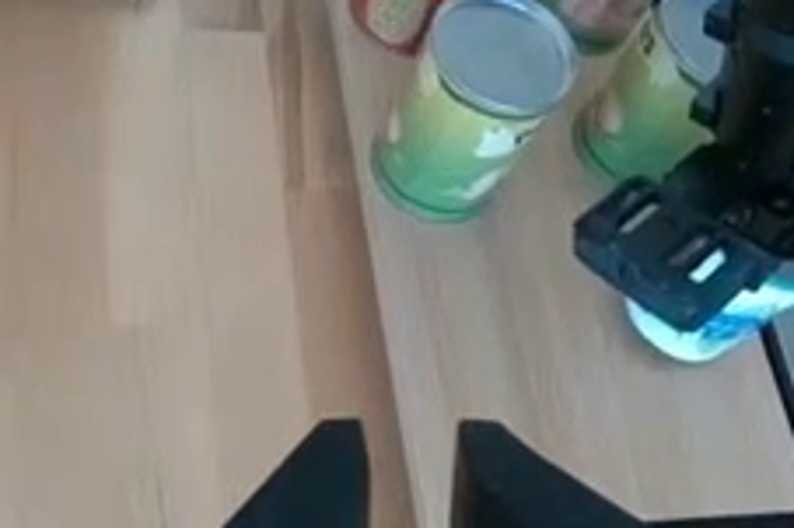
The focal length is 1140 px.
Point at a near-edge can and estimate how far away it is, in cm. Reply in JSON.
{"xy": [498, 68], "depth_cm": 49.8}
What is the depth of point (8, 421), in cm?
52.7
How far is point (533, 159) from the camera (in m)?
0.603
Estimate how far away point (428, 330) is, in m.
0.542
